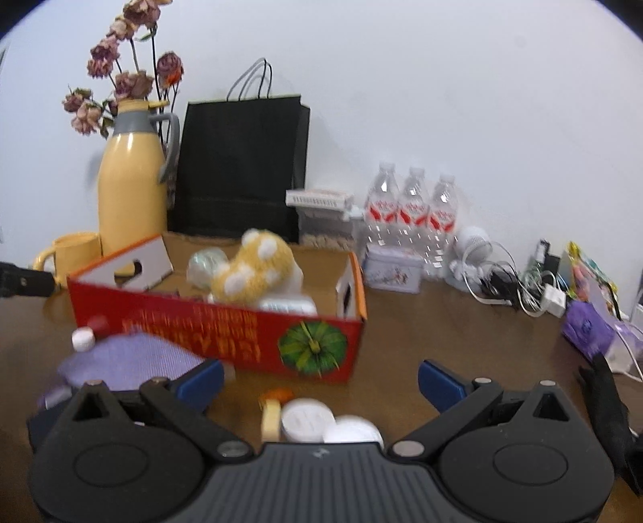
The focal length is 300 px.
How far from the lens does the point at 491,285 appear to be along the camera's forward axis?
1.857 feet

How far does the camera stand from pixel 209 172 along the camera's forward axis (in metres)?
0.516

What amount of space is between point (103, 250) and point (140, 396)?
19.09 inches

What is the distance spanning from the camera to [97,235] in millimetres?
396

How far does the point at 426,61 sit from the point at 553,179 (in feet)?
1.307

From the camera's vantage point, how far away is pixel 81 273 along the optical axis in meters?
0.266

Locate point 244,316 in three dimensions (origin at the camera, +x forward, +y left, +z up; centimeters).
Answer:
(24.0, 6.4, -2.2)

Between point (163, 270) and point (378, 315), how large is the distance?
348 millimetres

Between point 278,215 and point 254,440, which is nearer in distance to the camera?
point 254,440

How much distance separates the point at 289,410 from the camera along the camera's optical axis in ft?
0.695

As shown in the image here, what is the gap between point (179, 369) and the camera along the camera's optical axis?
0.669ft

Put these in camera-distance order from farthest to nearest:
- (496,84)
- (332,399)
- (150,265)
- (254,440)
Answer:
(496,84)
(150,265)
(332,399)
(254,440)

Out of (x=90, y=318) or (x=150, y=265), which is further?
(x=150, y=265)

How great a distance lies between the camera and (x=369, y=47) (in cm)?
47.5

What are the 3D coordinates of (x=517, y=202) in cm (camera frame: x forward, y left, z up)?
(55.0, -44.4, 19.9)

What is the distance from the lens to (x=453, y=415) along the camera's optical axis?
6.8 cm

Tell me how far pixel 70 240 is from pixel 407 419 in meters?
0.587

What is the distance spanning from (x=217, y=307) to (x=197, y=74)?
640mm

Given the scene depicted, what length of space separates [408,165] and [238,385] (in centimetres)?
53.0

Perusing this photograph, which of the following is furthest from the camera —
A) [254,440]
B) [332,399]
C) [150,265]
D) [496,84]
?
[496,84]

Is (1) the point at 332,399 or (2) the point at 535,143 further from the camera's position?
(2) the point at 535,143

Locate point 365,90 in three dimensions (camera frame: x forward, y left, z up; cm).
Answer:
(51.6, -9.2, 41.5)

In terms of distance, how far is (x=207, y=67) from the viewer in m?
0.522
